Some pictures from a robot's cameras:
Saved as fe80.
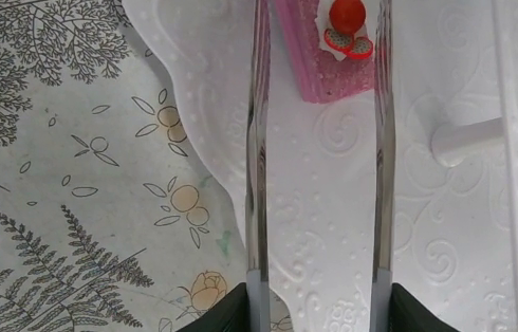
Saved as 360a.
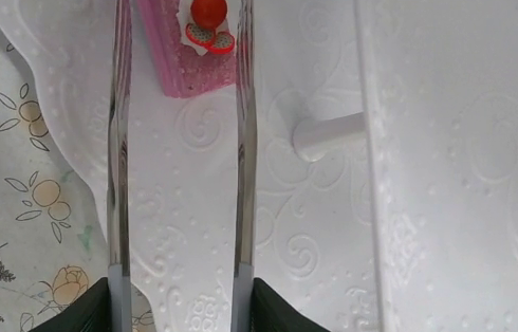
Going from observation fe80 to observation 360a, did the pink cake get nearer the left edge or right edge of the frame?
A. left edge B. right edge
A
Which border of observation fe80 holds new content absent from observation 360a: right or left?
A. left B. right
A
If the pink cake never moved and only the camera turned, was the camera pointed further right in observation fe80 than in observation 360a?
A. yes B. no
B
